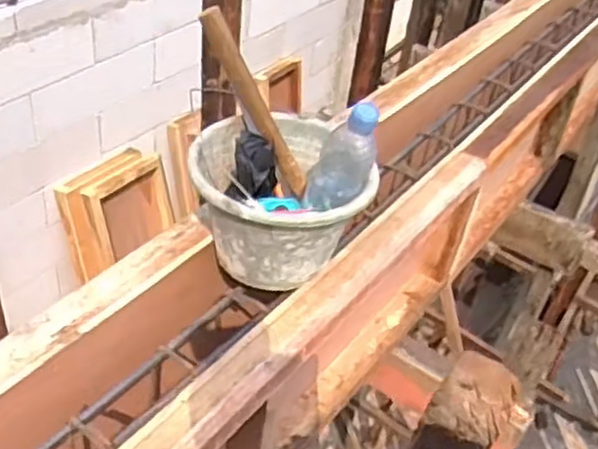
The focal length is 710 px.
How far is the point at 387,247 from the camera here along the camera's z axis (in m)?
1.08

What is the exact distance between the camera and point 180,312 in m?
1.05

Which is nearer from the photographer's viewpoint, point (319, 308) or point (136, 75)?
point (319, 308)

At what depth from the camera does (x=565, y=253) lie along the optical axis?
5.820 feet

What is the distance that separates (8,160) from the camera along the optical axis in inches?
95.70

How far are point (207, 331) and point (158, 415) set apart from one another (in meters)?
0.33

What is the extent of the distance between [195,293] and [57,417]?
0.28 m

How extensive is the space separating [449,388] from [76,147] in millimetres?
2463

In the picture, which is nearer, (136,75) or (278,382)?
(278,382)

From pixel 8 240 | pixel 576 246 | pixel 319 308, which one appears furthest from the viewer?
pixel 8 240

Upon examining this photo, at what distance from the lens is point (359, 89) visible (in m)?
1.87

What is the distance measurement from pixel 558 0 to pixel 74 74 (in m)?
1.60

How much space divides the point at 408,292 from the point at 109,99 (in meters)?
1.74

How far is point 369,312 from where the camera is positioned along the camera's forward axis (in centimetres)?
132.8

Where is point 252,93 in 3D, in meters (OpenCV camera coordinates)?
(-0.062, -0.174, 0.955)

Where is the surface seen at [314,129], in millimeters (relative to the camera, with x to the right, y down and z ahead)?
(22, -135, 1025)

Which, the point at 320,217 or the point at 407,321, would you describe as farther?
the point at 407,321

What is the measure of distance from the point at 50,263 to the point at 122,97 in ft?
2.33

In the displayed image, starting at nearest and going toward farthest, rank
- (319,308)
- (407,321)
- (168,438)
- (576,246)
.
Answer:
(168,438)
(319,308)
(407,321)
(576,246)

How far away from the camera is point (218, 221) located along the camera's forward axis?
3.041 ft

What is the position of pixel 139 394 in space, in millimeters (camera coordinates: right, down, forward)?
(-239, 256, 1049)

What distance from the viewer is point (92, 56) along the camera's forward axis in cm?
256.4

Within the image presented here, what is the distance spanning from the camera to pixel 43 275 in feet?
8.94
